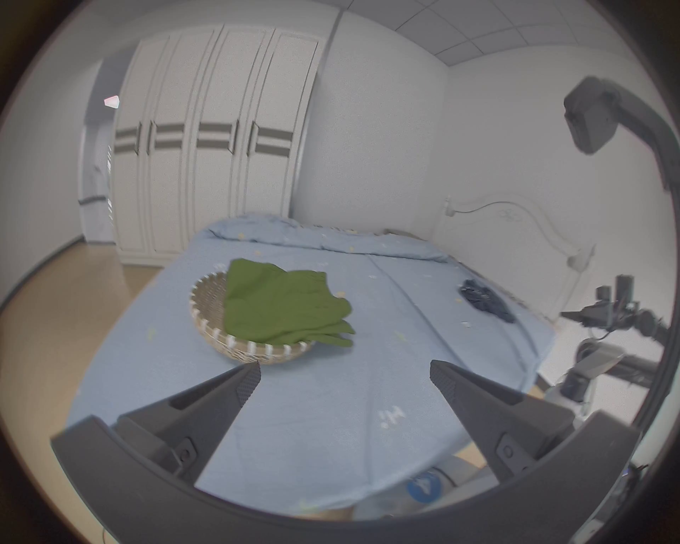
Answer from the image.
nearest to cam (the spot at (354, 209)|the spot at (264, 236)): the spot at (264, 236)
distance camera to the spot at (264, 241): 0.89 meters
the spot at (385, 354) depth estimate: 0.40 meters
